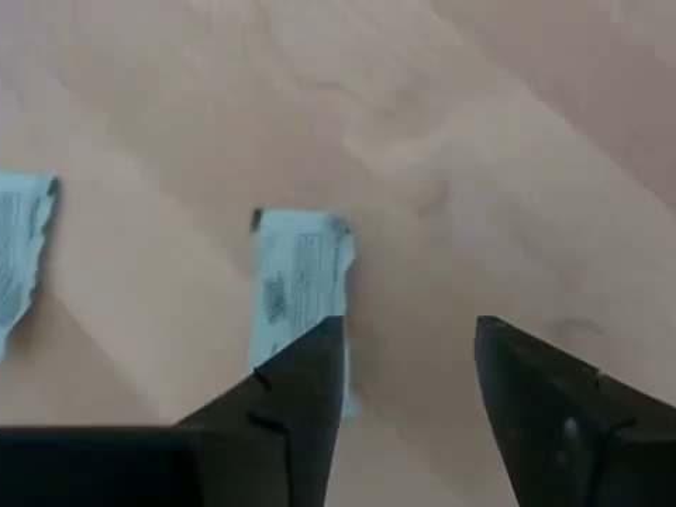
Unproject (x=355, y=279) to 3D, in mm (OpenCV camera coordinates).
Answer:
(5, 7, 130)

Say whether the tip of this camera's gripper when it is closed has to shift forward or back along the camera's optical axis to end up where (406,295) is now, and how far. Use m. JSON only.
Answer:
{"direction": "forward", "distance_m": 0.018}

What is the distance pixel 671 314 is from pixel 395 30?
0.110m

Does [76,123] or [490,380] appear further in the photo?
[76,123]

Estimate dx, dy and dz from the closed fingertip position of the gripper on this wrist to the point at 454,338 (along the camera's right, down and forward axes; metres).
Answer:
(0.015, 0.004, 0.015)

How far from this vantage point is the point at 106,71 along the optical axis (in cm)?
15.2

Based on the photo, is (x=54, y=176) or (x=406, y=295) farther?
(x=54, y=176)

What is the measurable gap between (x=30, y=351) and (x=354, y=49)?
136 millimetres

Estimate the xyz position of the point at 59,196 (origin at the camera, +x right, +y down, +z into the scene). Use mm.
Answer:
(-88, -18, 150)

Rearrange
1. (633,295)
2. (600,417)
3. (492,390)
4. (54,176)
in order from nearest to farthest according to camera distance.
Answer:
(600,417) → (492,390) → (633,295) → (54,176)

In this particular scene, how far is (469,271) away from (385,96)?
0.185 ft

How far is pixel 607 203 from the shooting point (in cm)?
11.9

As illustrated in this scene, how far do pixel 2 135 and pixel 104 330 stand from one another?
0.245 feet

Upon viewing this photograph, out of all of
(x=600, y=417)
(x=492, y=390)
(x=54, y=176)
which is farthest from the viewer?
(x=54, y=176)

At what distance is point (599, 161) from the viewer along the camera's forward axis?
0.120 metres

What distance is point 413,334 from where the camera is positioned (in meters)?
0.125

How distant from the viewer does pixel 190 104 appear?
145mm

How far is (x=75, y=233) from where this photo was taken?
14.8 centimetres

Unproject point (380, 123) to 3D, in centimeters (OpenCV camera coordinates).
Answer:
(1.3, -3.8, 13.3)

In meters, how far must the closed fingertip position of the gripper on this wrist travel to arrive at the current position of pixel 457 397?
0.028

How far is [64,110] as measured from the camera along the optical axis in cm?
15.3

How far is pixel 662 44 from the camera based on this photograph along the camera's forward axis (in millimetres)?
120

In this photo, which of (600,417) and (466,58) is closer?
(600,417)

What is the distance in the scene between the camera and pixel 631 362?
11.4cm

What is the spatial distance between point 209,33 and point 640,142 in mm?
131

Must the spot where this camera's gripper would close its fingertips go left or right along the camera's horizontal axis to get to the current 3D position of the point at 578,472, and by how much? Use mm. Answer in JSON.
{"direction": "right", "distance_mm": 17}

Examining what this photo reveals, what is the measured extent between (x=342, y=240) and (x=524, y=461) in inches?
2.89
